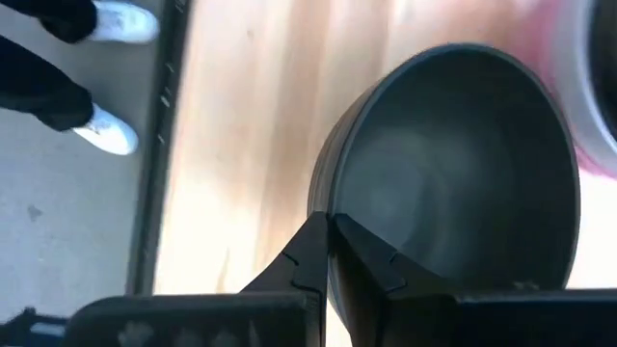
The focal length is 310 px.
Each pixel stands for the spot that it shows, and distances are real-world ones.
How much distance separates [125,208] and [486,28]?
1086 mm

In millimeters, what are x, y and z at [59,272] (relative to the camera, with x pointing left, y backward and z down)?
(812, -1015, 329)

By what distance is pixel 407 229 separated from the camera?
169mm

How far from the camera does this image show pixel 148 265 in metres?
0.232

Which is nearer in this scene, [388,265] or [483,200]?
[388,265]

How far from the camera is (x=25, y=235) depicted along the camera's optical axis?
1.001 m

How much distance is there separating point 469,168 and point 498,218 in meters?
0.030

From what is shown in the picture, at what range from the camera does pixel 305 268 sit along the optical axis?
0.067 metres

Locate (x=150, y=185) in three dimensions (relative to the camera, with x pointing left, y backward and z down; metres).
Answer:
(0.113, -0.225, 0.010)

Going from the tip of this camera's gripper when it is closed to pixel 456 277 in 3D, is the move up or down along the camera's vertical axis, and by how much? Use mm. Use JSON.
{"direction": "down", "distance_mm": 36}

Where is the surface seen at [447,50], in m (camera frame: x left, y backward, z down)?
(-0.056, -0.123, -0.048)

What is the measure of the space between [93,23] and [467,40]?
94.1cm

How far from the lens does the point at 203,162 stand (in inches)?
8.91

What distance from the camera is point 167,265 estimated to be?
23.2 cm

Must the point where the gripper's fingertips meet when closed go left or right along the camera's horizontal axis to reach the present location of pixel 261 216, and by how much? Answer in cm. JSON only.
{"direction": "left", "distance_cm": 4.4}

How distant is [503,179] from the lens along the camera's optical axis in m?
0.159

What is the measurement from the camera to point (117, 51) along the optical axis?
3.130 ft

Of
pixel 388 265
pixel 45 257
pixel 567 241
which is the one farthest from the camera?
pixel 45 257

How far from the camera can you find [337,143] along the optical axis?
113 mm

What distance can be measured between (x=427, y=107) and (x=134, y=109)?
1.032 m

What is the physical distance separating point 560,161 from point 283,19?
0.185 m

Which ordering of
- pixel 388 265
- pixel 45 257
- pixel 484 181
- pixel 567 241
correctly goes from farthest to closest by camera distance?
1. pixel 45 257
2. pixel 484 181
3. pixel 567 241
4. pixel 388 265

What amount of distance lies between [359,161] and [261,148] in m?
0.093

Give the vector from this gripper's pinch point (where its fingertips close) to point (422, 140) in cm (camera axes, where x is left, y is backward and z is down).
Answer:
(-4.9, -5.3, -3.5)

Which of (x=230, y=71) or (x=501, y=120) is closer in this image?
(x=501, y=120)

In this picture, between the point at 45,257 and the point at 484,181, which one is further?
the point at 45,257

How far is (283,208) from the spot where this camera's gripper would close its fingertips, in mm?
127
